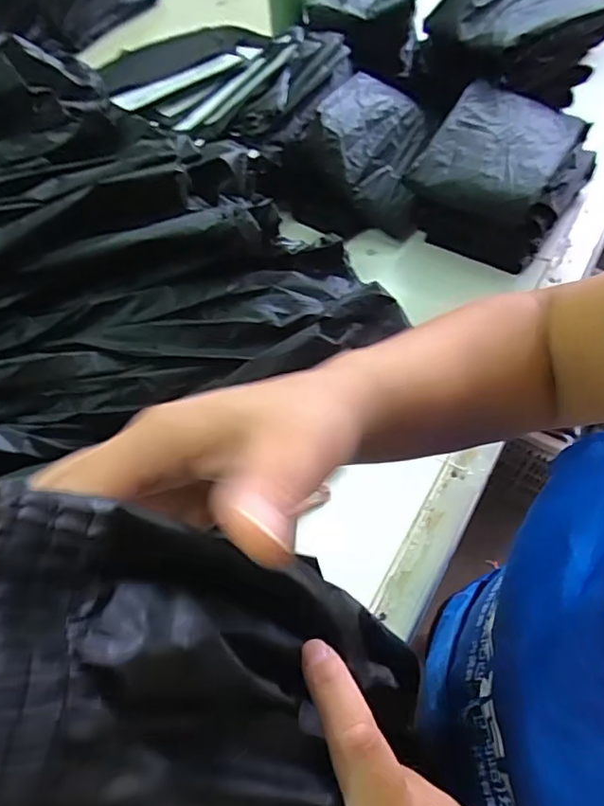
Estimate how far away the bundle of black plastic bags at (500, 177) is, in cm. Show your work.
Endpoints: (545, 105), (445, 249)
True span ≈ 27.3 cm
Apparent span = √((545 - 445)² + (249 - 105)²) = 175 px
Focal length ≈ 560 px
Depth = focal length · true span / apparent span = 560 · 27.3 / 175 = 87.4 cm
